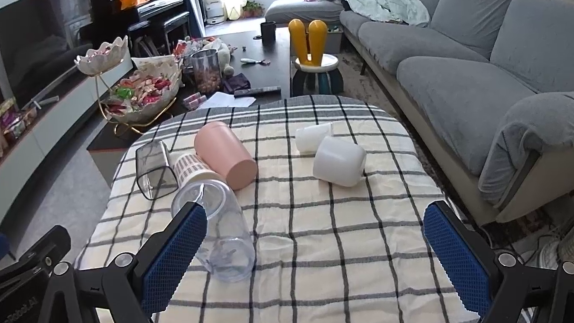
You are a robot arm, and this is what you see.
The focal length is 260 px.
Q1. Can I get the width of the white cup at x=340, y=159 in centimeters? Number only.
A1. 6.9

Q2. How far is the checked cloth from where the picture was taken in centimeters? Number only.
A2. 24.4

